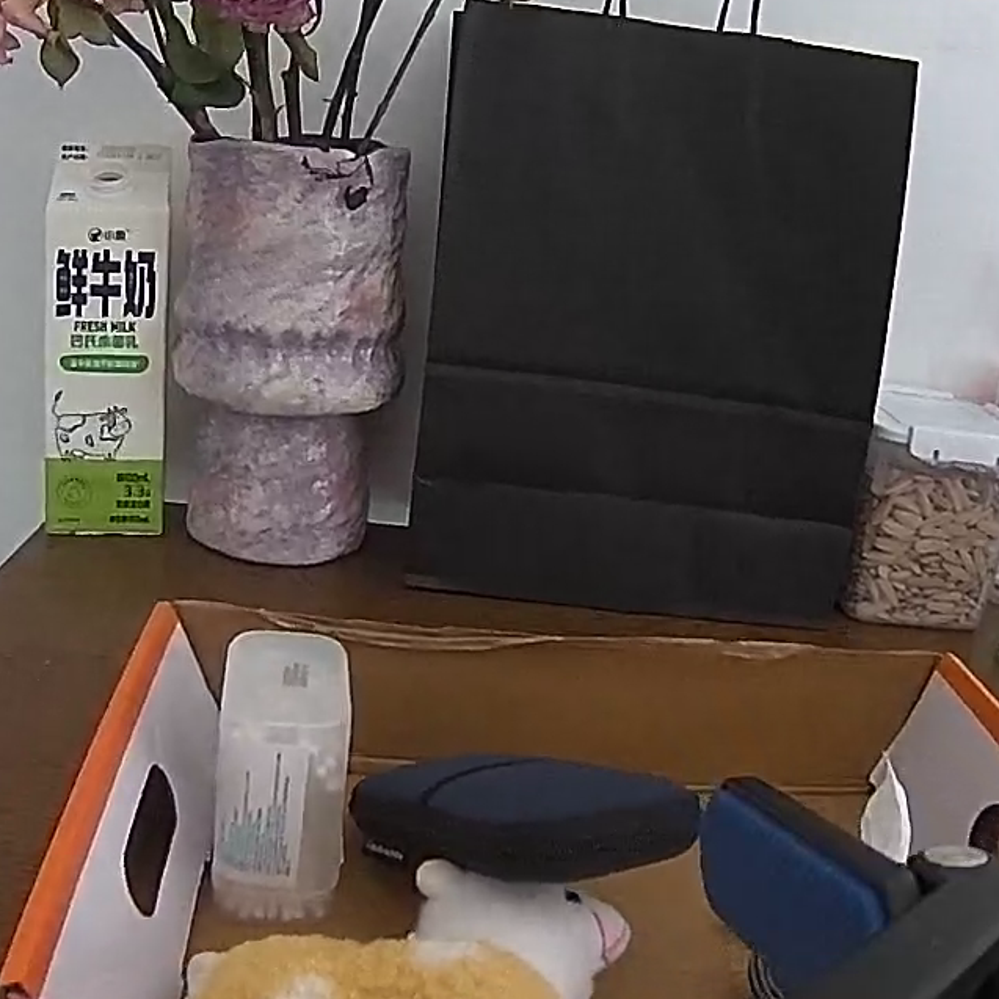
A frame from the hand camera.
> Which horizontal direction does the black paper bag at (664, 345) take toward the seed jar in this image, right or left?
right
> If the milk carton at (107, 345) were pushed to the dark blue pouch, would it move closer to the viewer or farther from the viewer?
closer
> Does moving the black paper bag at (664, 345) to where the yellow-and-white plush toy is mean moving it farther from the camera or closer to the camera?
closer
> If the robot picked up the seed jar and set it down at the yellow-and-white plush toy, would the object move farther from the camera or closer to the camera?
closer
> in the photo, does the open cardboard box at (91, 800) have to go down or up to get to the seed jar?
up
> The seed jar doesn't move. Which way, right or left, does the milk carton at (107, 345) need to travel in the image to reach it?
right
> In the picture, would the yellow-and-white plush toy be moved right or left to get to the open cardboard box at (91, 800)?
left
